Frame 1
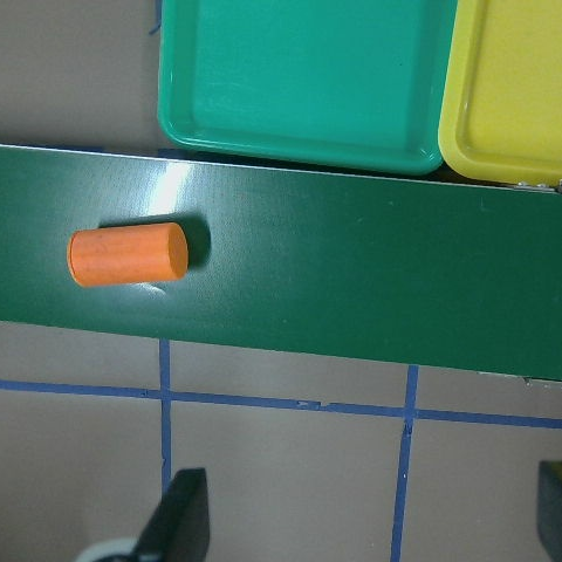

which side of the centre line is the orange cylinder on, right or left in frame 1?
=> Left.
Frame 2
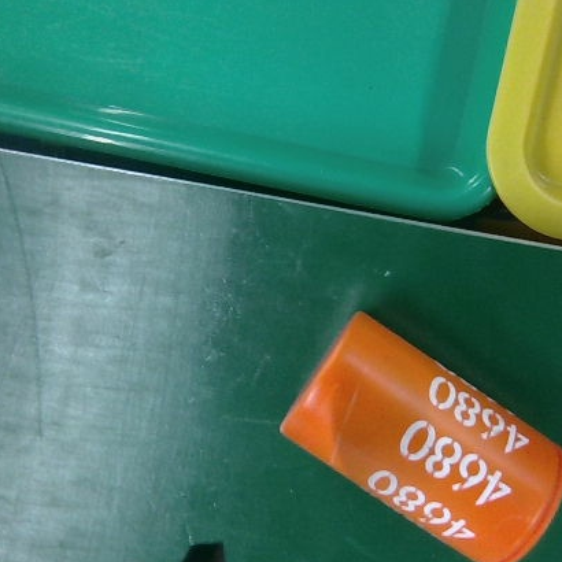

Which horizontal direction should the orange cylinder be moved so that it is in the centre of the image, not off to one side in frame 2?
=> Left.
